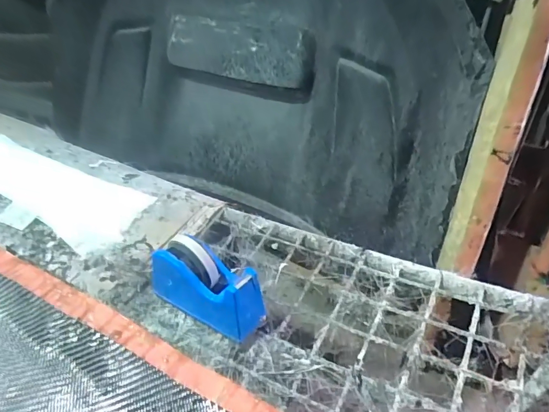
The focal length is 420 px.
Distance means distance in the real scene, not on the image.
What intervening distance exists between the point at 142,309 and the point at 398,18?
3.210 ft

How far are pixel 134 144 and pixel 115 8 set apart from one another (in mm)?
572

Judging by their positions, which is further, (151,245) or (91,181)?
(91,181)

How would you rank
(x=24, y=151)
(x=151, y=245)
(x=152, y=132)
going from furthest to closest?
(x=152, y=132), (x=24, y=151), (x=151, y=245)

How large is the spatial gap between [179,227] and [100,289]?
15.8cm

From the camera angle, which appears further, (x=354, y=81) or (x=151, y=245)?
(x=354, y=81)

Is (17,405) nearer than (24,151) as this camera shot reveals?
Yes

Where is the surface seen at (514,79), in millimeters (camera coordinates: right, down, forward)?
(524, -277, 912)

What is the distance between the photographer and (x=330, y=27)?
1163 mm

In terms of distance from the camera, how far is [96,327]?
423mm

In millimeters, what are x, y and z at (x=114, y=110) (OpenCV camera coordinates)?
(-675, -404, 1760)

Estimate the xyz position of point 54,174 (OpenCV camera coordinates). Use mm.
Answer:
(-459, -66, 869)

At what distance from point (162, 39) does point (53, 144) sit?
0.70 metres

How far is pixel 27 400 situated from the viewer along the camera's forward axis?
0.38m

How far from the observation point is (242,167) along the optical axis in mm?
1507

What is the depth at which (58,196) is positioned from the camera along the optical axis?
847 millimetres

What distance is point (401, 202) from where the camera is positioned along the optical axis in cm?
125.5

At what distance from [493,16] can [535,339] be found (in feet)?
3.04

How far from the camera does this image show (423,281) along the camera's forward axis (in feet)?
1.91

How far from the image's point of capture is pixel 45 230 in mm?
712

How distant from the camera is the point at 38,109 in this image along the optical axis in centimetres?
184.5

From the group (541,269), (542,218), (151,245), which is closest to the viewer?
(151,245)

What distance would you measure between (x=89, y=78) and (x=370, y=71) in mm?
1145
